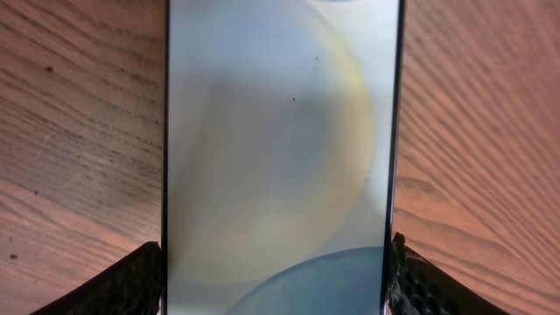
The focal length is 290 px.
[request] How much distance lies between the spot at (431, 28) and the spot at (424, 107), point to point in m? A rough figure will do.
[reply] 0.03
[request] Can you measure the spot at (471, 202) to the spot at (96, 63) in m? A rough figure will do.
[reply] 0.20
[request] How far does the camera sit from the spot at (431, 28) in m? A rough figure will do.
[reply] 0.12
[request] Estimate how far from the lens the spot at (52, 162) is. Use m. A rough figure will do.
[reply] 0.13
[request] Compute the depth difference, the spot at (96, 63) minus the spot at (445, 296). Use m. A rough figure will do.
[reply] 0.04
